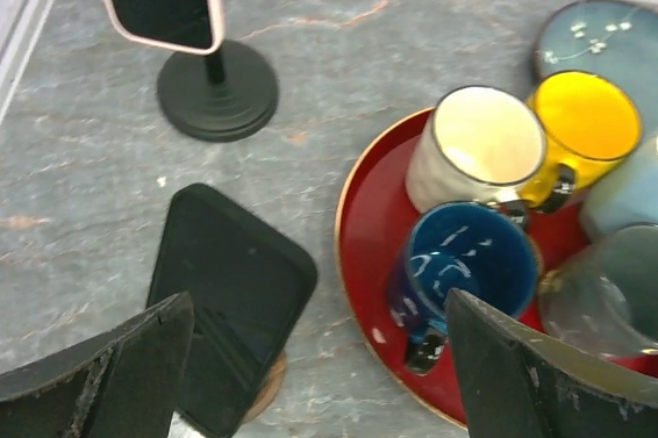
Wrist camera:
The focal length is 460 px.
Would someone who claims the mugs at <463, 263> lies left of the image centre be mistaken?
(1) yes
(2) no

1

Which side of the mugs at <463, 263> would you tap to send it toward the middle of the picture, left or right?
(1) right
(2) left

1

